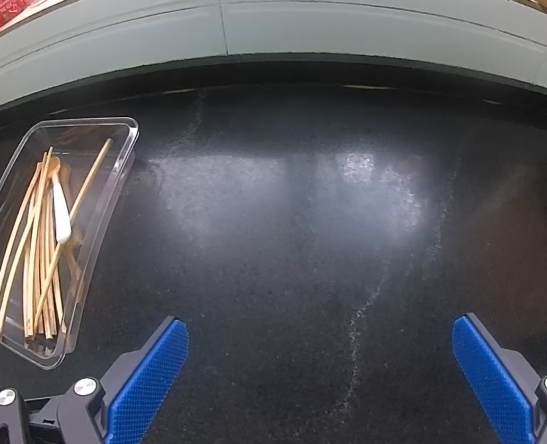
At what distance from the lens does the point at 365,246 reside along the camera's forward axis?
0.295 m

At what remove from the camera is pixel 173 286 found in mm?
290

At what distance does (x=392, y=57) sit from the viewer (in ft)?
1.175

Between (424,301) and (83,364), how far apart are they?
0.334 m

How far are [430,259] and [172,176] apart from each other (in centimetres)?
28.0

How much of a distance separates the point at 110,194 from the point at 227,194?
120mm

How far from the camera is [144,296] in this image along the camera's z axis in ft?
0.942

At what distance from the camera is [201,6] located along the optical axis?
1.010 feet

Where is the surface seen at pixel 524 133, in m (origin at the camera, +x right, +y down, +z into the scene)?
(0.354, -0.130, 0.352)

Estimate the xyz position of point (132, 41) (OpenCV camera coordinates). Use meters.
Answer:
(-0.188, -0.228, 0.344)

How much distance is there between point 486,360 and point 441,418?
20.8 centimetres

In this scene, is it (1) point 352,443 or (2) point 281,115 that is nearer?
(1) point 352,443

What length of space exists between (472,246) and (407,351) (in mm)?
130

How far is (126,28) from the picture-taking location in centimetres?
32.6

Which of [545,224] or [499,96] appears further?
[499,96]

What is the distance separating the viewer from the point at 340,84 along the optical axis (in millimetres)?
392

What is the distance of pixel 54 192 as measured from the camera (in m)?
0.317

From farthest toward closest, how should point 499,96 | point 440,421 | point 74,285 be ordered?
point 499,96
point 74,285
point 440,421

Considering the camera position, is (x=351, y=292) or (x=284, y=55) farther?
(x=284, y=55)

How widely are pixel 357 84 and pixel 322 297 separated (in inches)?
10.96

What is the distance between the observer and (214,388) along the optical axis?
0.248 m

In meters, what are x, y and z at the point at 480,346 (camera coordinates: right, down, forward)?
(0.064, 0.040, 0.082)

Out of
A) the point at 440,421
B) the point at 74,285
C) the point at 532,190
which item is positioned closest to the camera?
the point at 440,421
